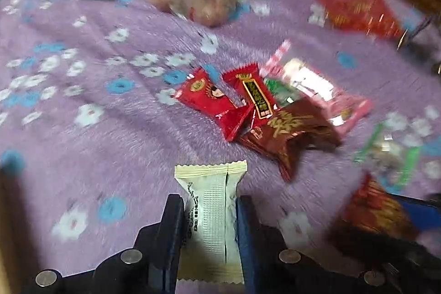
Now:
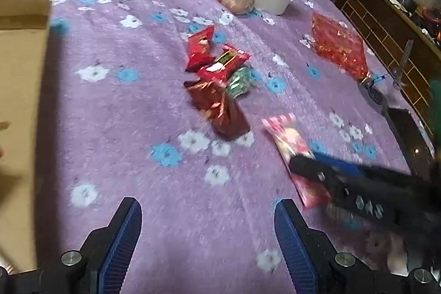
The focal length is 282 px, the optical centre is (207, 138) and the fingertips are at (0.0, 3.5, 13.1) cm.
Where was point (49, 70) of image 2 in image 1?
[20, 243]
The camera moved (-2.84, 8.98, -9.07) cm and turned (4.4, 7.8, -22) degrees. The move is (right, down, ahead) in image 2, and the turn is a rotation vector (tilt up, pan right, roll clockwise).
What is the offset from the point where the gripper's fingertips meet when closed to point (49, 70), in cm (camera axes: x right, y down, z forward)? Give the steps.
In image 1: (20, 243)
Lens distortion: too large to triangulate
Estimated depth ~ 22.8 cm
Right of the camera ~ -14.8 cm
Down from the camera ~ -6.4 cm
Offset = (right, down, depth) - fingertips = (-14.8, -6.4, 22.8) - (0.0, 3.5, 13.1) = (-14.8, -9.9, 9.7) cm
Between the fingers? no
